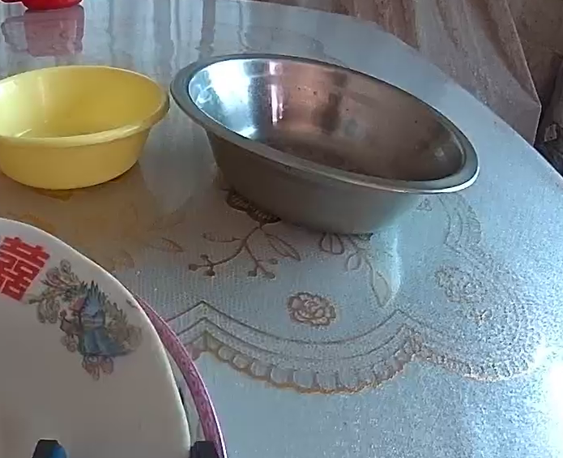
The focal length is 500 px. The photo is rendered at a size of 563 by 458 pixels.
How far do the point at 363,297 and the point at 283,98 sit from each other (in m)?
0.15

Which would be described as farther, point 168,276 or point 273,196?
point 273,196

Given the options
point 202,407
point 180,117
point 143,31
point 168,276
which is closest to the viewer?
point 202,407

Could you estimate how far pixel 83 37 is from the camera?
19.80 inches

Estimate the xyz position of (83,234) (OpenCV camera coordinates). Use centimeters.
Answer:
(-9.4, 0.1, 22.6)

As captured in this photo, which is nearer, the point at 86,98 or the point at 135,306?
the point at 135,306

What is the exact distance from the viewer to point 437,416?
0.19m

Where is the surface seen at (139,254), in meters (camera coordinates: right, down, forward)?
(-0.065, 0.012, 0.222)

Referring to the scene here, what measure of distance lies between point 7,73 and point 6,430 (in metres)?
0.38

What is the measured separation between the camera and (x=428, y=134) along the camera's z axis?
0.30m

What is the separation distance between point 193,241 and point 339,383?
99 mm

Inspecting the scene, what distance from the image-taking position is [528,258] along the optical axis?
310mm

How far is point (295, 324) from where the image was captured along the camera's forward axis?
8.23 inches

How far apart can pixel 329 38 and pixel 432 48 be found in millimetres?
1212

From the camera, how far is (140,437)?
0.11 meters

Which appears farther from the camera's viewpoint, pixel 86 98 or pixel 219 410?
pixel 86 98

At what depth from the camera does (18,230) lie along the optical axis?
15.6 centimetres

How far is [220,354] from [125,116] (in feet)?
0.58

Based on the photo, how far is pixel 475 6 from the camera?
1710mm

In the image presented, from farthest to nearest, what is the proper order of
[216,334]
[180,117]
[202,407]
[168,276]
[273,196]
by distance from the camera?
[180,117]
[273,196]
[168,276]
[216,334]
[202,407]

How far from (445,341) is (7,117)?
276 mm

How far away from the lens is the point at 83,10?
2.012 feet

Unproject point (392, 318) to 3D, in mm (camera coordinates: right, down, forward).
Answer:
(53, 39, 227)
